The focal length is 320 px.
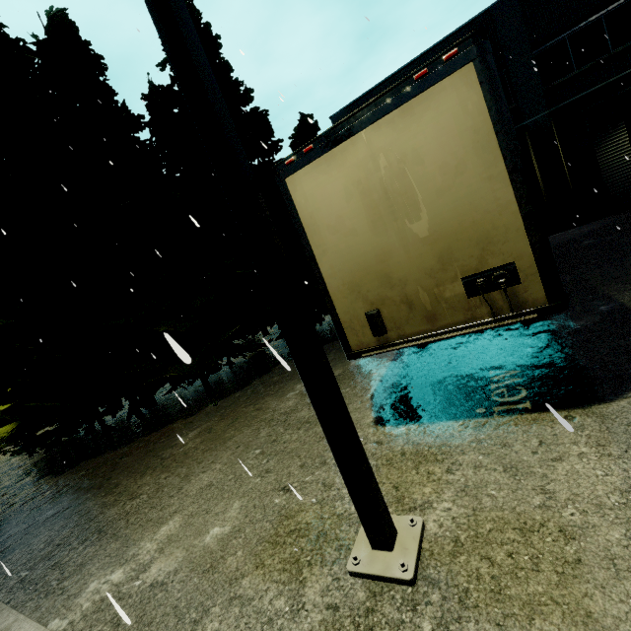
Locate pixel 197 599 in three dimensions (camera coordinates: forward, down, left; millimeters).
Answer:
(2742, 2472, 1024)

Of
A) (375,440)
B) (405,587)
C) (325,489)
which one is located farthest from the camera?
(375,440)

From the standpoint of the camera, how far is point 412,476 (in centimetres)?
317

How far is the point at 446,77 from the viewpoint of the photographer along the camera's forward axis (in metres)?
2.81

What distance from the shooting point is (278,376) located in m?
9.09

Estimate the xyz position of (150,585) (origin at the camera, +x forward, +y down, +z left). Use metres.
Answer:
(3.13, 2.67, 1.64)

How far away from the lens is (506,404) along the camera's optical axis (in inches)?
146

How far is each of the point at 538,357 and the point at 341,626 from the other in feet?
13.4

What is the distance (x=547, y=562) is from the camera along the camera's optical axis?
1995 millimetres

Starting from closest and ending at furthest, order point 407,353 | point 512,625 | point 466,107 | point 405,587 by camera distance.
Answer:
point 512,625, point 405,587, point 466,107, point 407,353

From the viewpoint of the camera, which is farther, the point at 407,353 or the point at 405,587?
the point at 407,353

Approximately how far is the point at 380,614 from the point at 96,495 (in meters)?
6.00

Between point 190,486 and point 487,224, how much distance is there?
523cm

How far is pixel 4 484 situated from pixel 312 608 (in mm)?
11789

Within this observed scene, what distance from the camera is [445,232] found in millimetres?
3160

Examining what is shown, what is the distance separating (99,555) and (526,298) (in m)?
5.77

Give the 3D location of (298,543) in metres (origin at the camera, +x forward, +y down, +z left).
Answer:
(2.91, 2.11, 0.16)

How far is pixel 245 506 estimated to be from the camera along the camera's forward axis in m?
3.76

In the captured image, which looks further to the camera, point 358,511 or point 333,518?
point 333,518

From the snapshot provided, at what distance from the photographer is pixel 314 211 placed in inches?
146

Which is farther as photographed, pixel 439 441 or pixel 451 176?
pixel 439 441

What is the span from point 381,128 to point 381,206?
0.74 metres

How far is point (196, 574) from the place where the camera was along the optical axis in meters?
3.03
